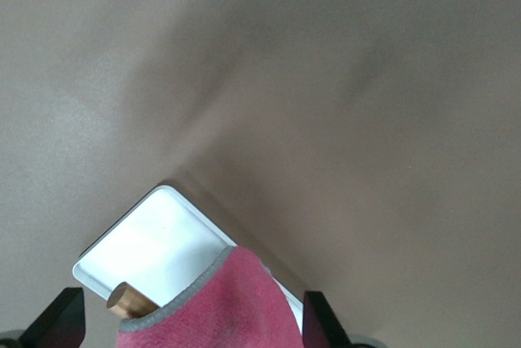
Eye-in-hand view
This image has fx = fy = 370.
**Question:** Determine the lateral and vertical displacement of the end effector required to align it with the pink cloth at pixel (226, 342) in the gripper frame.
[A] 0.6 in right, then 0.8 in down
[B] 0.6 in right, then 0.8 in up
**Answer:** [A]

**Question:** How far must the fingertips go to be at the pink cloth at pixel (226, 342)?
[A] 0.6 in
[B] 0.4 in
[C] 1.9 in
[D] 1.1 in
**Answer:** [D]

